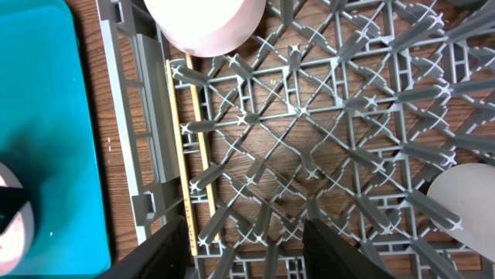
Sideways move to line up with the white cup @ x=206, y=26, please. In cm, please. Roughly is fine. Answer in JSON. Positive means right. -> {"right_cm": -3}
left or right for the dish rack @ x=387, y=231
Answer in JSON. -> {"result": "right"}
How far is the dish rack beyond where the jaws currently end, along the gripper axis (cm)? Roughly is fine. Answer in JSON. -> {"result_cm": 10}
Which direction and how far sideways to align the fingertips with the teal tray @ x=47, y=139 (cm)? Roughly is fine. Answer in JSON. Use signs: + is right. -> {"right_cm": -29}
How far is the teal tray beyond where the jaws currently end, along the gripper axis (cm)? Roughly is fine. Answer in JSON. -> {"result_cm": 25}
How much further along its pointing direction must the tool tip go to reach the level of the white cup @ x=206, y=26 (cm)? Roughly is fine. Answer in JSON. -> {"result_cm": 16}
